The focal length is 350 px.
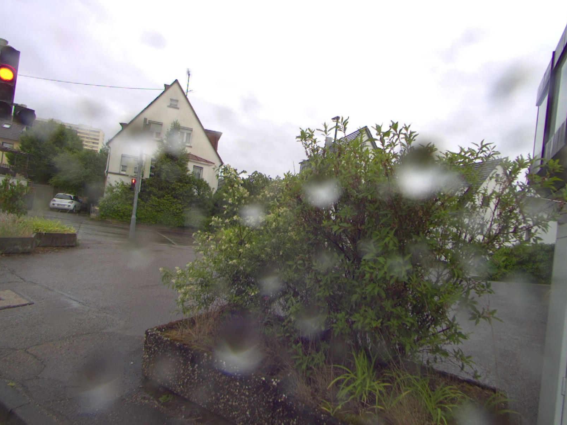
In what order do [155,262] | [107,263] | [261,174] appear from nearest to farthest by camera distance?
[107,263]
[155,262]
[261,174]

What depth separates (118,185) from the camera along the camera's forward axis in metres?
26.3

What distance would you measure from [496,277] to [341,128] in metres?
1.39

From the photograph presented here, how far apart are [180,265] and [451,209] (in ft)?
22.7

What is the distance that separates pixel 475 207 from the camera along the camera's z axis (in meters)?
2.41

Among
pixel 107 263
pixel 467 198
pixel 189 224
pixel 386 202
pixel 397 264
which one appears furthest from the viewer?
pixel 189 224

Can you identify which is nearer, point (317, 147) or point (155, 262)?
point (317, 147)

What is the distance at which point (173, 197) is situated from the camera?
24975 mm

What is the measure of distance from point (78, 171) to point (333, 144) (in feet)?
104

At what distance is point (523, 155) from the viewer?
193 cm

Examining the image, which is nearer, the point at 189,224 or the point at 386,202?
the point at 386,202

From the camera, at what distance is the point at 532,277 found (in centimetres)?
1174

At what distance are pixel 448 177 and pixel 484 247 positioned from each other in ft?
2.36

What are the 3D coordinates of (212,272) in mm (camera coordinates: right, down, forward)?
(-1564, 1271, 7719)

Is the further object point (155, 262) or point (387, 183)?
point (155, 262)

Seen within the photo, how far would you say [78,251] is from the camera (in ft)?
27.5

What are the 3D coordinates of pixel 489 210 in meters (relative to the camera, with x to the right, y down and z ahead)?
(1.47, -0.01, 2.49)

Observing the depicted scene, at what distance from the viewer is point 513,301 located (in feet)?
24.7

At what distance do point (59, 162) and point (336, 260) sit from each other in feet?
112

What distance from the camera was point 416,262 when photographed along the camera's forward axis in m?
2.13

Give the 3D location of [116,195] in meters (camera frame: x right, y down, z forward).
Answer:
(-11.50, -1.14, 24.18)

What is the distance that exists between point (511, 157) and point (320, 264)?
4.98 ft

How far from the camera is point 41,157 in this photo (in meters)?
36.3
